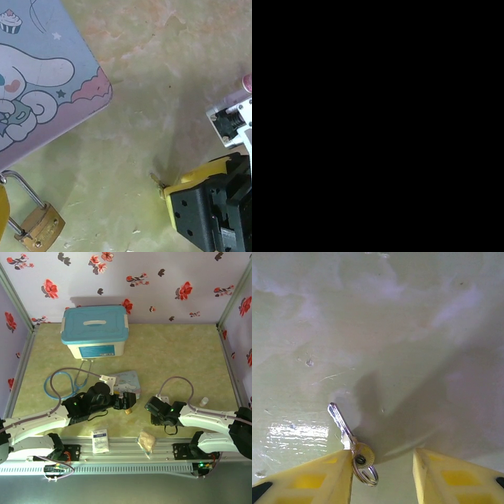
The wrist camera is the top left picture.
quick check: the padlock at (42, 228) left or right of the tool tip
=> left
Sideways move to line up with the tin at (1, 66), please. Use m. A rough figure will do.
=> left by 0.09 m
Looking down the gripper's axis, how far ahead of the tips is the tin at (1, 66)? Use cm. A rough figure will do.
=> 8 cm
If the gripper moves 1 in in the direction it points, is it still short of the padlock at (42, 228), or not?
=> yes
